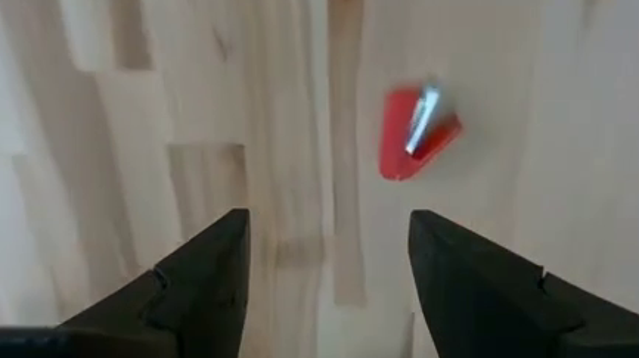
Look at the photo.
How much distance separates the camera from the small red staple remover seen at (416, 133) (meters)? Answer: 0.231 m
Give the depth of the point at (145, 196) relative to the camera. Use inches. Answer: 10.4 in
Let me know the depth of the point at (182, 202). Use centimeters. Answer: 26.3 cm
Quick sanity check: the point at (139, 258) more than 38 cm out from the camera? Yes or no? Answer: no
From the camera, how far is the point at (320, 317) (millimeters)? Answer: 284 mm
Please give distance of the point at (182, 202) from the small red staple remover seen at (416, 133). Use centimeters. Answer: 13.2 cm
